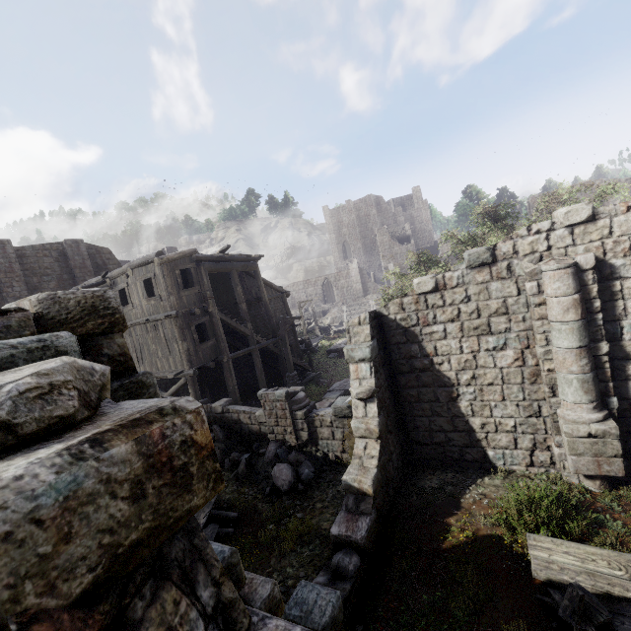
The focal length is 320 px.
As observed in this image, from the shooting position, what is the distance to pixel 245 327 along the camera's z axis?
18797 millimetres

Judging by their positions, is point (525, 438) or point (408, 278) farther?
point (408, 278)

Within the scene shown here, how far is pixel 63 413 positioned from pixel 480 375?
9.58 m

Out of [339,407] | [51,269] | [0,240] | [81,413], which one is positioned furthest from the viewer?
[51,269]

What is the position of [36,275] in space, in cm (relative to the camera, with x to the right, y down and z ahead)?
(-2050, -294, 2322)

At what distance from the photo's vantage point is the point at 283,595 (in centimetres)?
654

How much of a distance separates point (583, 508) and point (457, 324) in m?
4.80

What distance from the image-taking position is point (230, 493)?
10641 mm

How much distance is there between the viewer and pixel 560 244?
24.8 feet

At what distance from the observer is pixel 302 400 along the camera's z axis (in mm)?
12148

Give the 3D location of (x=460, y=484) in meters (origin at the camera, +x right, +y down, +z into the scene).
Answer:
(4.07, 4.73, 8.83)

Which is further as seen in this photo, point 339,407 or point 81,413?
point 339,407

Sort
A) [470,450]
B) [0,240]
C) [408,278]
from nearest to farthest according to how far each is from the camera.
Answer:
1. [470,450]
2. [408,278]
3. [0,240]

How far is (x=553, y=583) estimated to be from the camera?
18.6ft

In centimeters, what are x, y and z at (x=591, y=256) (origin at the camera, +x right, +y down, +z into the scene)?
(617, -131, 706)

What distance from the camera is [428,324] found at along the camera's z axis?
9289mm

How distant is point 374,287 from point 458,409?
3858 cm

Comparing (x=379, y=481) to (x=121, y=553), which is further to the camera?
(x=379, y=481)

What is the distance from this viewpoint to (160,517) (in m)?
1.11

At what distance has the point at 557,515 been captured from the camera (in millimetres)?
6570

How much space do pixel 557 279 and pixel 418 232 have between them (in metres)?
60.3

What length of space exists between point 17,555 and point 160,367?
55.4 feet

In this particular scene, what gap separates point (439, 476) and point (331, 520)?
3424 mm
